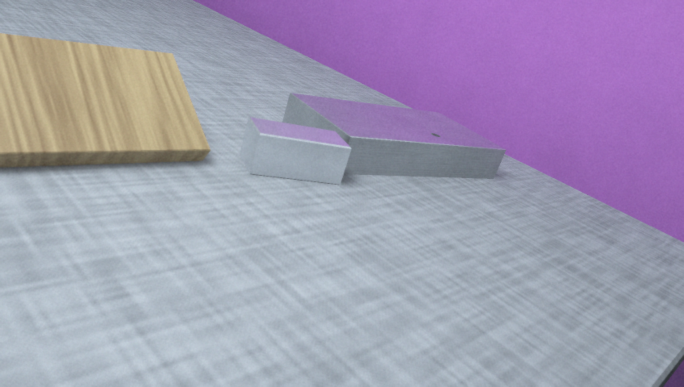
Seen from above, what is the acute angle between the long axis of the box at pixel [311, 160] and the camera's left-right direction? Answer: 22°
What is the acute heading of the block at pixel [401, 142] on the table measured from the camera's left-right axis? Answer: 34°
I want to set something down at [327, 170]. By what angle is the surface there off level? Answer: 90°
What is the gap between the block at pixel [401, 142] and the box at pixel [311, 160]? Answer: 5 millimetres
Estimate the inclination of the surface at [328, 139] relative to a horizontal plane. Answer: 1°
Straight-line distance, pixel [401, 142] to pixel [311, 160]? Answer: 81 millimetres
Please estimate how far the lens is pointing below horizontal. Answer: 22°
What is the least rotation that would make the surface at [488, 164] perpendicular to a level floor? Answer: 0°
